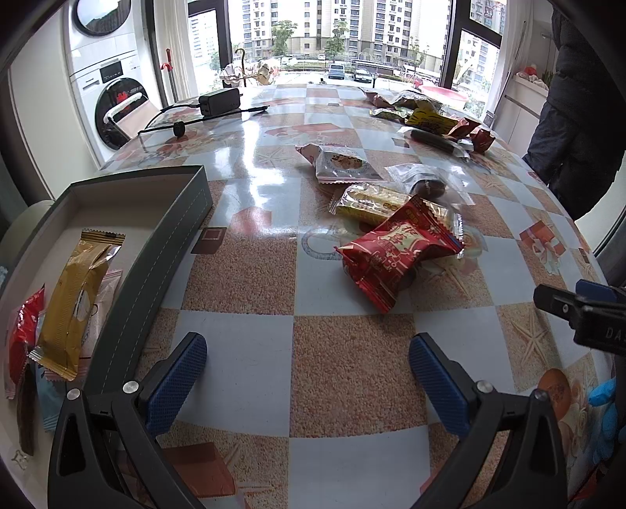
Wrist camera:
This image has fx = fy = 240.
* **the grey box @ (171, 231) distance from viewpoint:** 12.8 cm
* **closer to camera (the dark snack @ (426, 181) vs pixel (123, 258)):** pixel (123, 258)
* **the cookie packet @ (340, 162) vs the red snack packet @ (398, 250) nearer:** the red snack packet
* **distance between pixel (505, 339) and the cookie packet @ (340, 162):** 17.6 cm
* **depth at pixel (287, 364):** 10.8 cm
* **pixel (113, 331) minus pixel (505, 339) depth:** -2.2 cm
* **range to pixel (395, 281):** 11.6 cm
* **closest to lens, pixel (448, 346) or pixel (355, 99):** pixel (448, 346)
